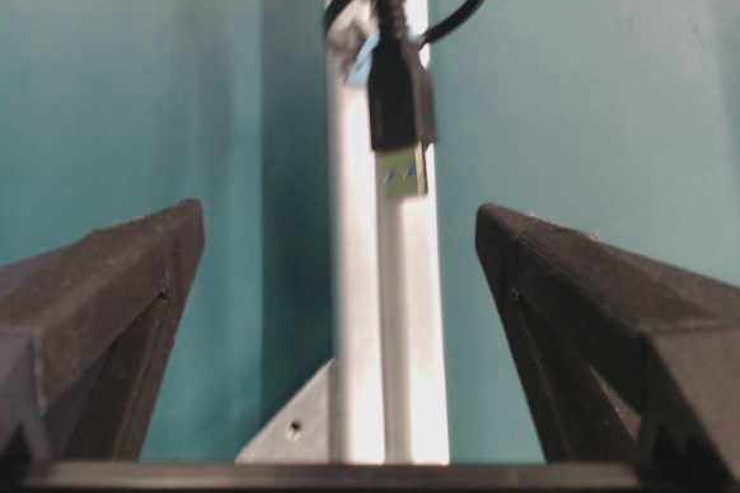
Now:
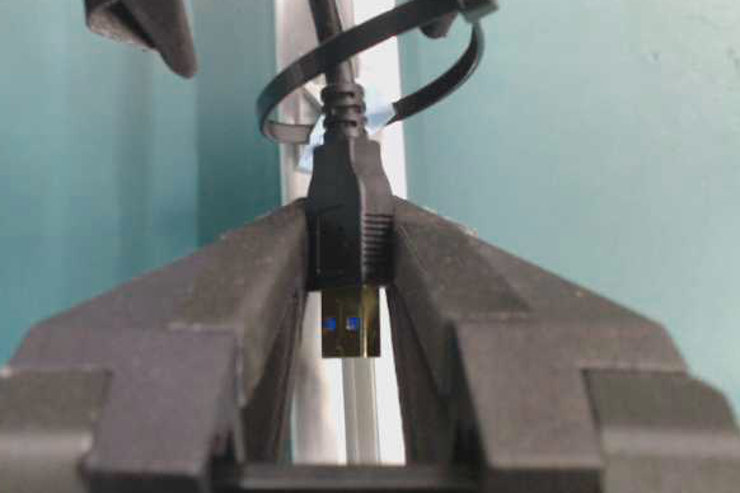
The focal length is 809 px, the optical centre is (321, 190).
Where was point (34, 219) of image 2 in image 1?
[131, 129]
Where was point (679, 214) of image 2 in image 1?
[646, 144]
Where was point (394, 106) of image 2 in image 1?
[425, 33]
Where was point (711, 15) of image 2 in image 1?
out of view
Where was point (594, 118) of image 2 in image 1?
[578, 68]
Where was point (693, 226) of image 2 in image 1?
[658, 154]
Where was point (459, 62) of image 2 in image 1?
out of view
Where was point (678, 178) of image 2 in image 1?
[645, 116]
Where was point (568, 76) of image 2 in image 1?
[558, 34]
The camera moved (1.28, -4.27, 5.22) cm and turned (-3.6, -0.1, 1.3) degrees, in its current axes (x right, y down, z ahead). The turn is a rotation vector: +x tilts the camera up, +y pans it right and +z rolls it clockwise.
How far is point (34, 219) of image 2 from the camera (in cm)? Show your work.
Same point in image 1: (131, 129)
Lens distortion: small
Without the rotation = (131, 129) rotated by (3.6, 0.1, -1.3) degrees = (129, 82)
Parallax in y = 82 - 219 = -137 px
Pixels from centre = 82 - 190 = -108 px
Depth = (focal length * move down - pixels from centre * move ahead) / parallax = (809 * (-4.27) - (-108) * 5.22) / (-137) = (-3454.43 - (-563.76)) / (-137) = -2890.67 / (-137) = 21.1 cm
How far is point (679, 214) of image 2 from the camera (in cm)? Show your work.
Same point in image 1: (646, 144)
Lens distortion: small
Without the rotation = (646, 144) rotated by (3.6, 0.1, -1.3) degrees = (648, 85)
Parallax in y = 85 - 214 = -129 px
Pixels from centre = 85 - 190 = -105 px
Depth = (focal length * move down - pixels from centre * move ahead) / parallax = (809 * (-4.27) - (-105) * 5.22) / (-129) = (-3454.43 - (-548.1)) / (-129) = -2906.33 / (-129) = 22.5 cm
